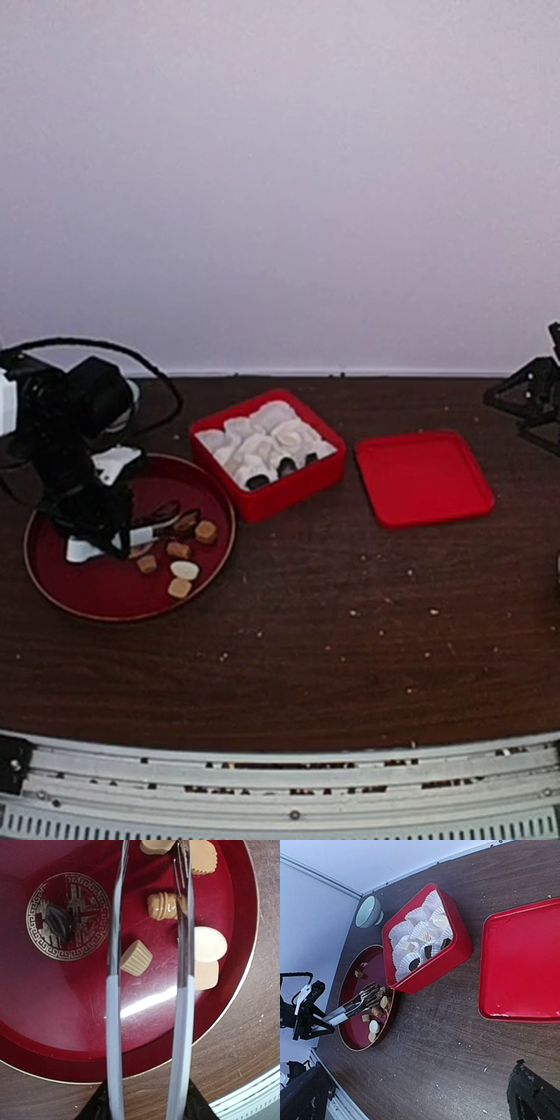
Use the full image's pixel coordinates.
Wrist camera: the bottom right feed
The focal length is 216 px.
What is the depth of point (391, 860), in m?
0.642
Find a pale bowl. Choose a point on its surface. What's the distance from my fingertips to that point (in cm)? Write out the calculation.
Where the fingertips would meet: at (417, 1081), depth ≈ 9.2 cm
Pale bowl: at (369, 912), depth ≈ 67.4 cm
Ahead = object depth - fingertip depth = 67.4 - 9.2 = 58.2 cm
Right of the fingertips ≈ -14.7 cm
Down from the fingertips ≈ -23.0 cm
Straight-line distance = √(ahead² + right² + down²) = √(58.2² + (-14.7)² + (-23.0)²) = 64.3 cm
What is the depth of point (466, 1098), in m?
0.297
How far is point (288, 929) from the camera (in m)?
0.756
